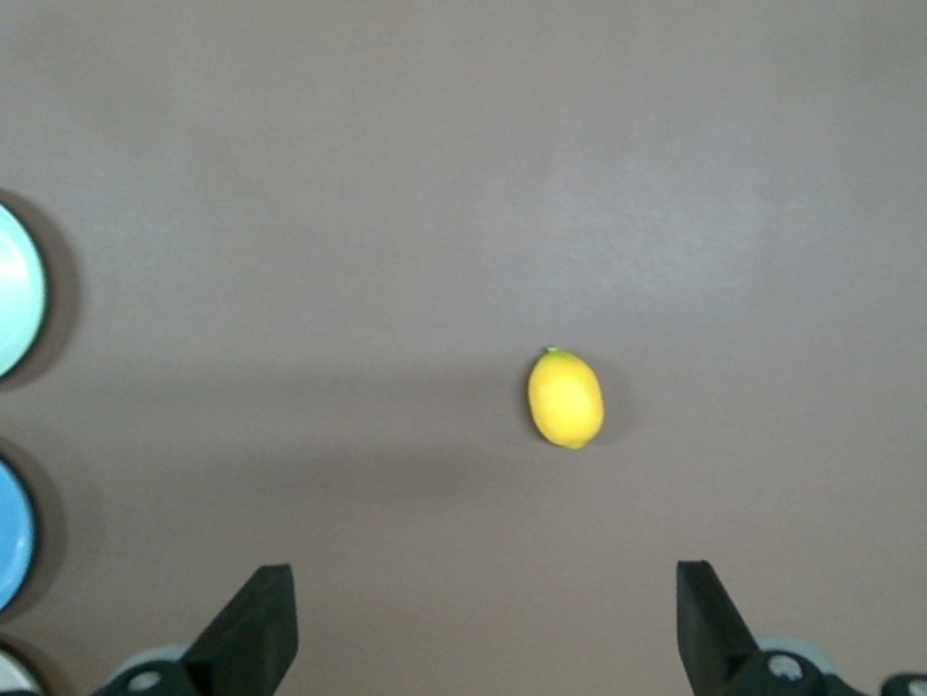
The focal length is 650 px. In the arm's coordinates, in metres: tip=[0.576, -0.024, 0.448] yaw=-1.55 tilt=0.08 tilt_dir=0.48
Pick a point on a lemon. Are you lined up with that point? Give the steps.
Lemon: at (562, 386)
Where the gripper would land: (531, 384)
Offset right in the image ≈ 0.026 m
Offset up in the image ≈ 0.000 m
Image right, in the arm's axes = (cos(yaw), sin(yaw)) = (cos(-1.55), sin(-1.55)) = (0.021, -1.000)
Image up, in the arm's axes = (-sin(yaw), cos(yaw)) = (1.000, 0.021)
Move = offset right × image right + offset up × image up = 0.026 × (0.021, -1.000) + 0.000 × (1.000, 0.021) = (0.001, -0.026) m
New position = tip + move = (0.576, -0.024) + (0.001, -0.026) = (0.577, -0.050) m
Distance to move = √(0.001² + (-0.026)²) = 0.026 m
Lined up (within 0.02 m)? 0.026 ≥ 0.02, so no
